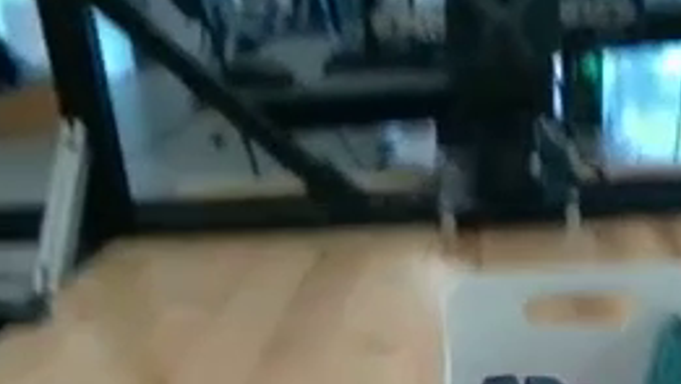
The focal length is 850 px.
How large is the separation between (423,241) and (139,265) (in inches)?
9.31

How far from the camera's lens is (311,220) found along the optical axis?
760 mm

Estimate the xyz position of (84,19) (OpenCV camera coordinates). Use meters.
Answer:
(-0.204, -0.138, 0.730)

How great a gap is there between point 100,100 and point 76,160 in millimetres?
54

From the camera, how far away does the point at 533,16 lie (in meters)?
0.531

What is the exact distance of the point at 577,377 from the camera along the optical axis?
0.412m

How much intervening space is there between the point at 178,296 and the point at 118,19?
0.238 meters

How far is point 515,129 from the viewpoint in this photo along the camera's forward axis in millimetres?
706

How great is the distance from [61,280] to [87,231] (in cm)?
7.8

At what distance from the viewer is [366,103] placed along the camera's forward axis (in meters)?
0.766

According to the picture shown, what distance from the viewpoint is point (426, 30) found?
0.576 meters

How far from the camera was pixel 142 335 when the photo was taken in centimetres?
58.8

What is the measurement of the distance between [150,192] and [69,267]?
141 millimetres

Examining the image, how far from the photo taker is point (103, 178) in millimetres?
771

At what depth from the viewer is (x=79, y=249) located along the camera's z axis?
760 mm

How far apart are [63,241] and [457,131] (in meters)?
0.335

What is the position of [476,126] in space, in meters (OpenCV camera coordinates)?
(0.115, -0.054, 0.710)

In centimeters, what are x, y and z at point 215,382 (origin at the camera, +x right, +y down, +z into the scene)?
(-7.3, 11.4, 50.9)
